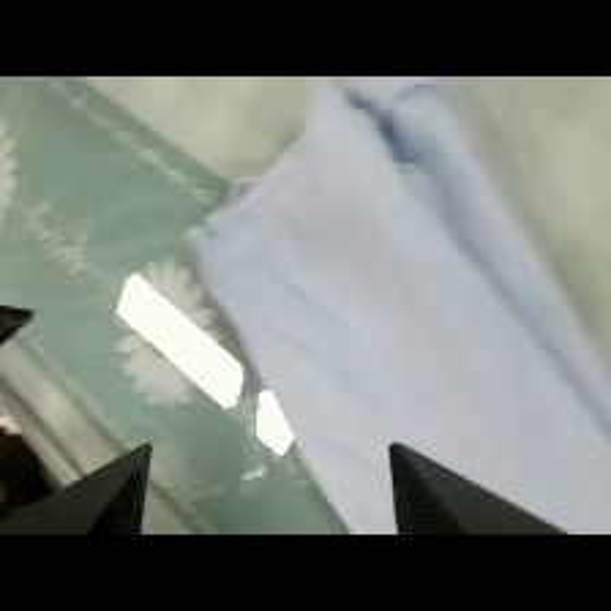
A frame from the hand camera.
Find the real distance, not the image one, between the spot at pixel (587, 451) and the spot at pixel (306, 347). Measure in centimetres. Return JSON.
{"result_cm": 17.8}
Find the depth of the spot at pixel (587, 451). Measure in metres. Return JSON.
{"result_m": 0.327}
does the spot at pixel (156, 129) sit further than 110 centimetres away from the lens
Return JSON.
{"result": false}
